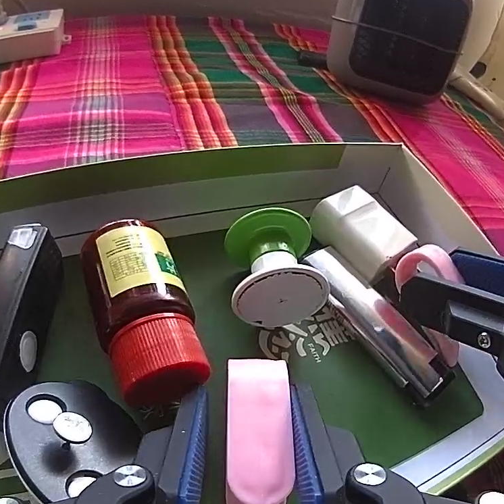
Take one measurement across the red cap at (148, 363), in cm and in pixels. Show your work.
Physical span ≈ 2.6 cm
Opposite edges: (115, 377), (200, 342)
Span in the image = √((200 − 115)² + (377 − 342)²) = 92 px
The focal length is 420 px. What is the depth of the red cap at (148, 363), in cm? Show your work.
Depth = focal length × physical span ÷ span in the image = 420 × 2.6 ÷ 92 = 11.9 cm
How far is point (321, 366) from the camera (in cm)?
15.0
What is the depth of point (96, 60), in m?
0.286
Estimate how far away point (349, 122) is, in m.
0.281
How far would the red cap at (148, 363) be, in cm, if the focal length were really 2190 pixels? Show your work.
Depth = focal length × physical span ÷ span in the image = 2190 × 2.6 ÷ 92 = 61.9 cm
